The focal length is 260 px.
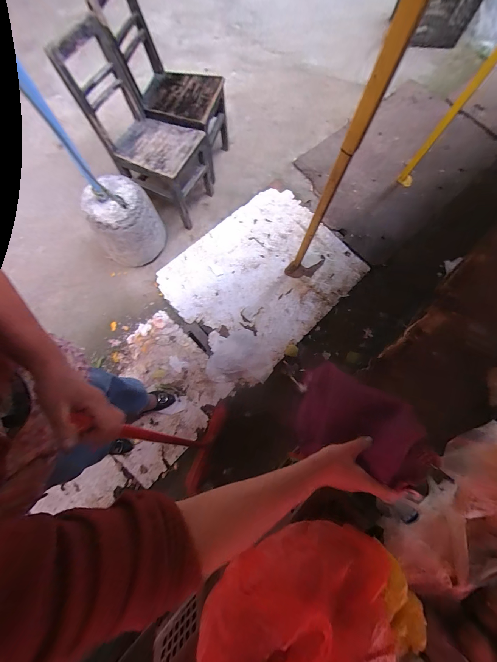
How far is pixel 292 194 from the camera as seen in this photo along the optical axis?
1.514 metres

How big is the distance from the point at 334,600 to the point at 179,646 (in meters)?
0.293

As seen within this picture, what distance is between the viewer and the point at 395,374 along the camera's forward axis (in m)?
0.686

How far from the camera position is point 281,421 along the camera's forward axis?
3.764 ft

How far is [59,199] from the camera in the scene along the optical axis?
1607mm

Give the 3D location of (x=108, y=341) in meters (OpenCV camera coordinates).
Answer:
(-0.685, 0.051, 1.281)

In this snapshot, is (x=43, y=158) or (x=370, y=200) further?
(x=43, y=158)

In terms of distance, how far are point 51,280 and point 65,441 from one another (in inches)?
56.04

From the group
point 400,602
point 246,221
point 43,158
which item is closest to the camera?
point 400,602

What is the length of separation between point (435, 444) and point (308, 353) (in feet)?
2.731

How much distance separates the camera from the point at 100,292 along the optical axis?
1.388 m

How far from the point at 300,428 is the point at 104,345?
99.6 centimetres

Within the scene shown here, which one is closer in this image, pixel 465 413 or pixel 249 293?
pixel 465 413

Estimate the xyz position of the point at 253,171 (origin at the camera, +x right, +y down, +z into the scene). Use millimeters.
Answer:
(33, -955, 1570)

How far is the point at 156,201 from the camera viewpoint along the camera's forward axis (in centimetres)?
141.9

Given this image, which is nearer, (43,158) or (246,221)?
(246,221)

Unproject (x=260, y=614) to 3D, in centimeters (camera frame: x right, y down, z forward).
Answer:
(1.6, 36.5, 33.7)

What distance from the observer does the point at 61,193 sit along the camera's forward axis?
164.7cm

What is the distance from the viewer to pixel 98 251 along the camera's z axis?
1.440m

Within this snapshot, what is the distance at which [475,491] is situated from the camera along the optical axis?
0.455 meters

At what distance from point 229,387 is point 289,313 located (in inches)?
18.80

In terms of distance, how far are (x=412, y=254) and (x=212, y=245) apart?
109.8 centimetres

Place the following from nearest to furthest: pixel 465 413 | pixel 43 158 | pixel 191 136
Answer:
pixel 465 413 < pixel 191 136 < pixel 43 158
